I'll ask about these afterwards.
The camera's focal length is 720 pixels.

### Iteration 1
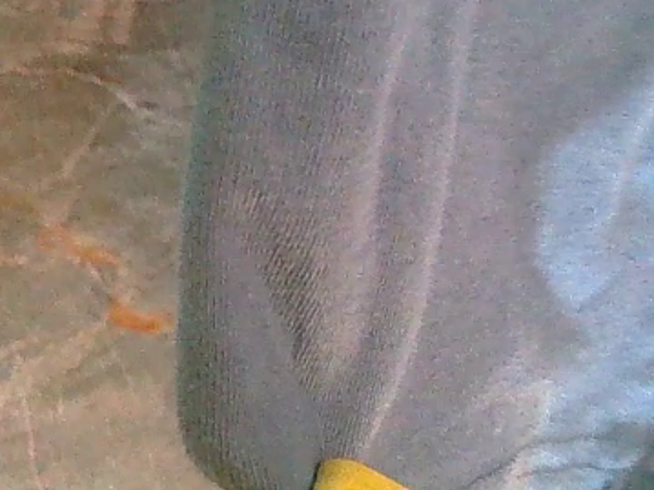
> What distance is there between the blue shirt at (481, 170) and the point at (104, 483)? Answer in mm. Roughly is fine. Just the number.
74
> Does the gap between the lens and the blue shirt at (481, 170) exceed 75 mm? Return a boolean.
true
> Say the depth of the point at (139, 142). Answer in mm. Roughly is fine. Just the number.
87
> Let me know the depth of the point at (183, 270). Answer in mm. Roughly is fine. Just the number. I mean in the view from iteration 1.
87

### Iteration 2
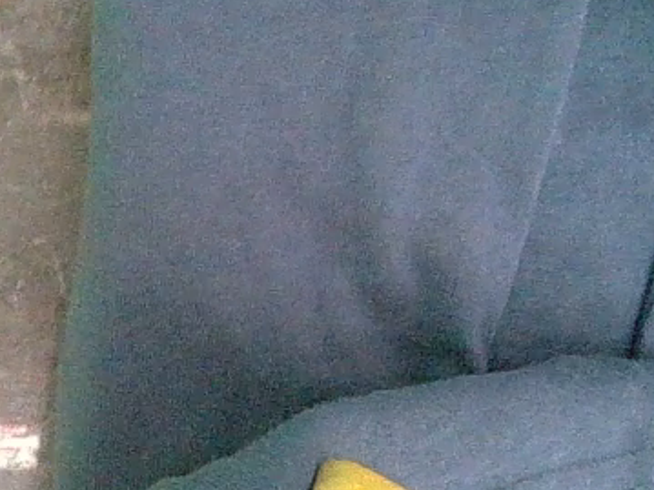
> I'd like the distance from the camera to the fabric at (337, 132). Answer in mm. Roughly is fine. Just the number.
130
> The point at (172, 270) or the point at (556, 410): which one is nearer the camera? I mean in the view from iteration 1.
point at (172, 270)
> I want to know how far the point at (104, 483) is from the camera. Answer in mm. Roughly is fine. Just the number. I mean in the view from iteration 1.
107
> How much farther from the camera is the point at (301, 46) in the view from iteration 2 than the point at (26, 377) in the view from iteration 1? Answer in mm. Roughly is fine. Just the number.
28
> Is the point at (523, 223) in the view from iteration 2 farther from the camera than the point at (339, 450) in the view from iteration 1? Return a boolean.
true
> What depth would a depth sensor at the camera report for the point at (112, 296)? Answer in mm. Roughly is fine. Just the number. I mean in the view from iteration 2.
124
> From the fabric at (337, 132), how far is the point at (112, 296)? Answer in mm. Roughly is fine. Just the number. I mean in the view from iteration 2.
50
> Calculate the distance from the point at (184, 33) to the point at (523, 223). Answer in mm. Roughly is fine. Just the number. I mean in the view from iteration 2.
78
